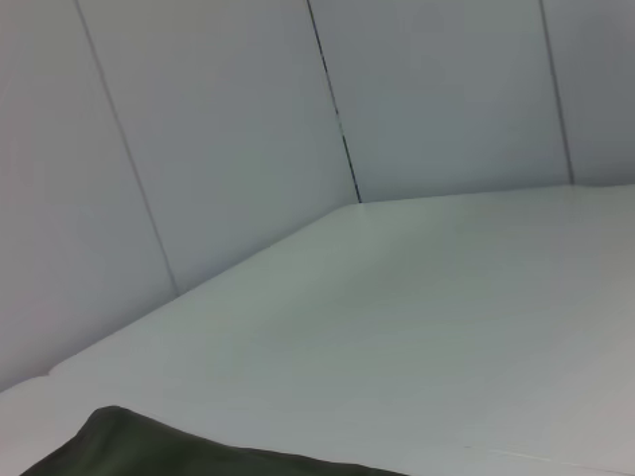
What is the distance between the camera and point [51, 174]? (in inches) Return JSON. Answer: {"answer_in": 41.5}
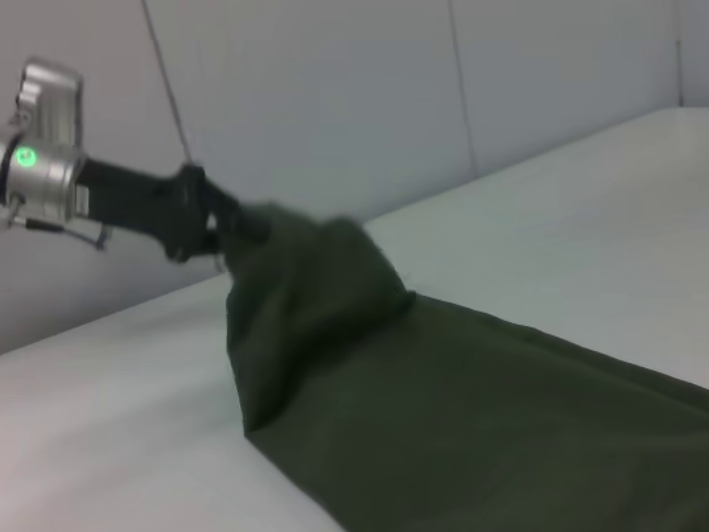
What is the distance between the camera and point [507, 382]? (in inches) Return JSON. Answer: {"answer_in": 22.8}
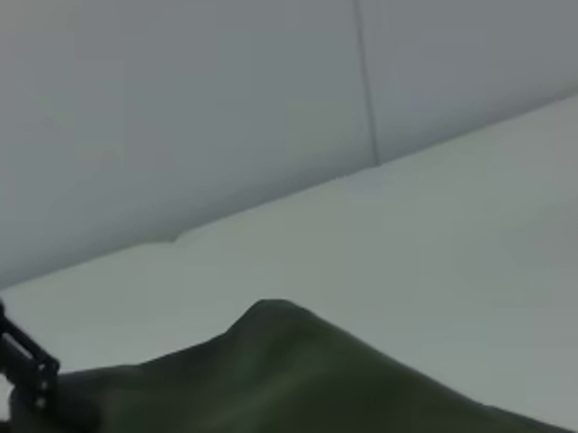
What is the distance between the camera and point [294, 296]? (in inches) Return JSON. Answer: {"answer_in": 34.5}
